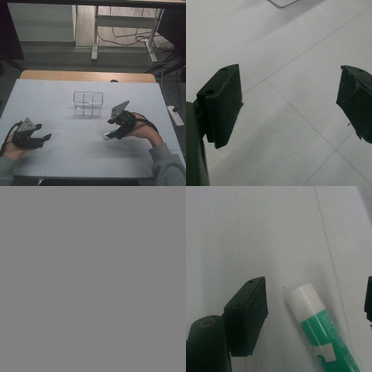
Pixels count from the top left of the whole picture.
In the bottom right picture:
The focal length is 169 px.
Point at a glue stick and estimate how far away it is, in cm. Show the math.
Location: (318, 322)
Edge pixels: (308, 340), (334, 326)
Size in the image = sqrt((334 - 308)^2 + (340 - 326)^2) = 30 px
Actual size ≈ 2.3 cm
Depth = focal length * actual size / size in the image = 169 * 2.3 / 30 = 13.0 cm
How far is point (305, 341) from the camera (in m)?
0.147
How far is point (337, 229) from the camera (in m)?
0.179
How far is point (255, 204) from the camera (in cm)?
18.7
